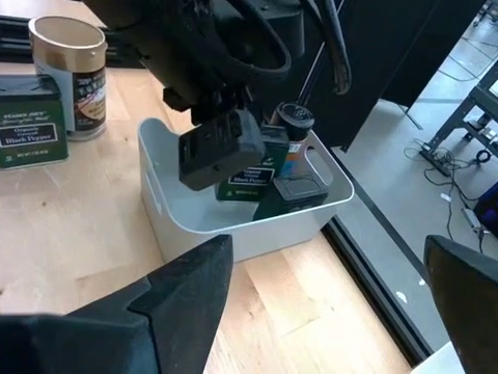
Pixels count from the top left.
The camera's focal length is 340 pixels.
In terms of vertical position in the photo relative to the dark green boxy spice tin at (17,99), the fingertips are further down.
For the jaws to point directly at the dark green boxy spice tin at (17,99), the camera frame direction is up.
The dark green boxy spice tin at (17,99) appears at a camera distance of 0.275 metres.
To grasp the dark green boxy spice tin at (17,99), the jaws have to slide left.
